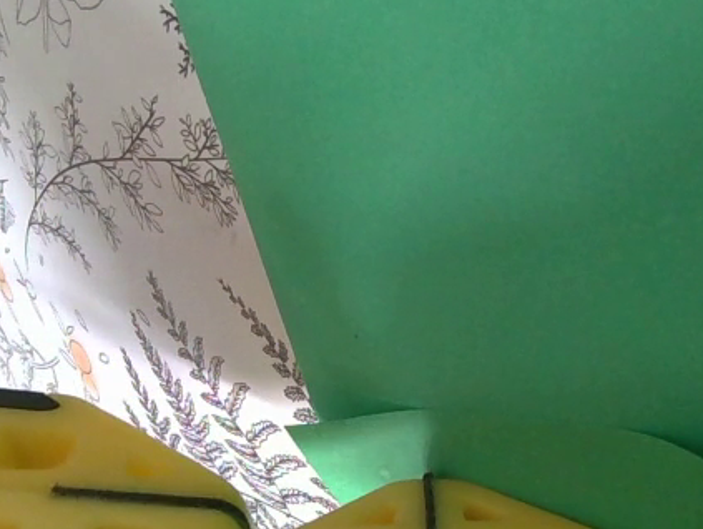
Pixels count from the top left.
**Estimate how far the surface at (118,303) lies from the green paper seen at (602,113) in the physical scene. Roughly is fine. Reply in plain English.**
Straight-line distance, the green paper seen at (602,113) to the surface at (118,303): 0.13 meters.

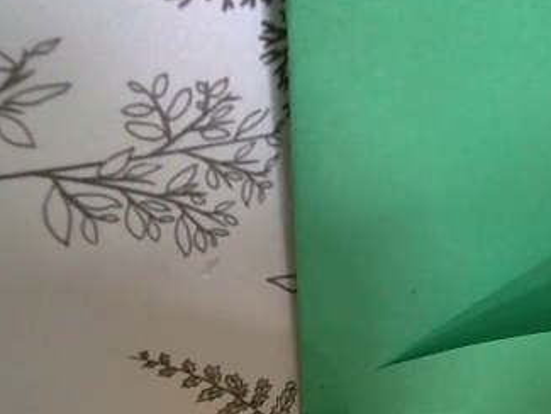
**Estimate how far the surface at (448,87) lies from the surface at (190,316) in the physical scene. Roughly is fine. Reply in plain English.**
Straight-line distance, the surface at (190,316) to the surface at (448,87): 0.04 meters.

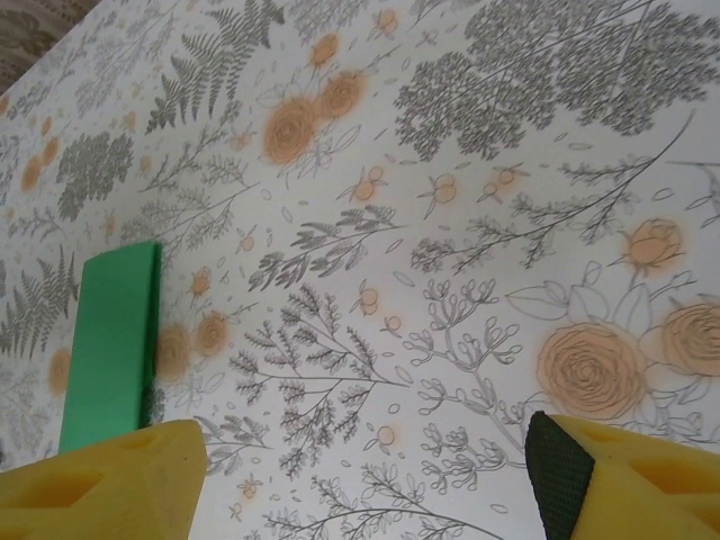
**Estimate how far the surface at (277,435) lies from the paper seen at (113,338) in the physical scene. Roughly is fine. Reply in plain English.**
Straight-line distance, the paper seen at (113,338) to the surface at (277,435): 0.17 meters.

